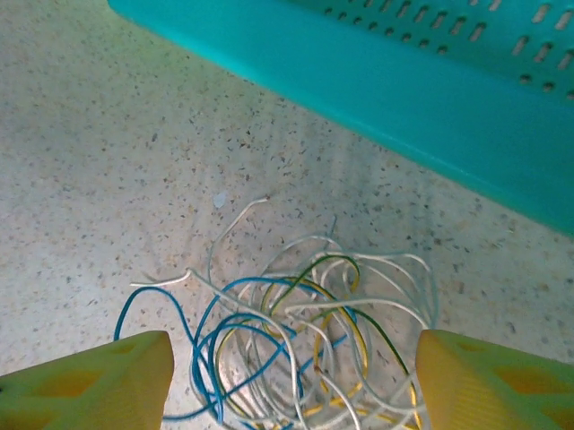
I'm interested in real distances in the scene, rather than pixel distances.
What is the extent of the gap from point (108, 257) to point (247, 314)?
0.325ft

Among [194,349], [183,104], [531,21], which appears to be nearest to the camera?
[531,21]

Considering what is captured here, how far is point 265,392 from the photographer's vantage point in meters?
0.164

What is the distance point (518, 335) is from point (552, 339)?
11 mm

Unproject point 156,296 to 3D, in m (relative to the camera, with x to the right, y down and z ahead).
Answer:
(-0.073, 0.043, 0.194)

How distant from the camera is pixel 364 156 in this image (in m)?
0.165

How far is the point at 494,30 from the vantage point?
149 millimetres

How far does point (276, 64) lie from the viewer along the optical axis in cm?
6.5

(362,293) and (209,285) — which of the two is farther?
(209,285)

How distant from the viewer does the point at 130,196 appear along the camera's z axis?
0.212 m

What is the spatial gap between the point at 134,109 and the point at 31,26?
0.475ft

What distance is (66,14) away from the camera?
0.264 metres

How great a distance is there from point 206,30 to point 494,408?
0.296 ft

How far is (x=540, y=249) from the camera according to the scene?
134 millimetres

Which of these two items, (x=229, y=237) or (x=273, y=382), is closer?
(x=273, y=382)

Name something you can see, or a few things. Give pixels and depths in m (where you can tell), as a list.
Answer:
- tangled cables (268, 305)
- counter (91, 133): 0.234 m

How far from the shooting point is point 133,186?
0.213 m

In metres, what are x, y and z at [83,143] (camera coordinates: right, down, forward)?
(-0.138, -0.050, 0.235)
